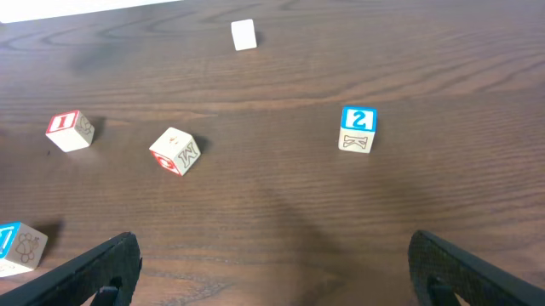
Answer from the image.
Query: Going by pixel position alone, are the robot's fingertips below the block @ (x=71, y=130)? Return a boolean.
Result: true
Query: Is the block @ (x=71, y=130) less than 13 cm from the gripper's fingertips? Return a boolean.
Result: false
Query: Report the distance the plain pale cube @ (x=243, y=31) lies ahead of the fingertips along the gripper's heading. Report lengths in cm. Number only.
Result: 34.9
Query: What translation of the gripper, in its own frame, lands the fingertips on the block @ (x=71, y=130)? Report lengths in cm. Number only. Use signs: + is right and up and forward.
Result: -21.0, -2.8, 19.8
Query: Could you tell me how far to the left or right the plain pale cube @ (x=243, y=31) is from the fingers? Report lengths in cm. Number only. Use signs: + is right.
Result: -4.0
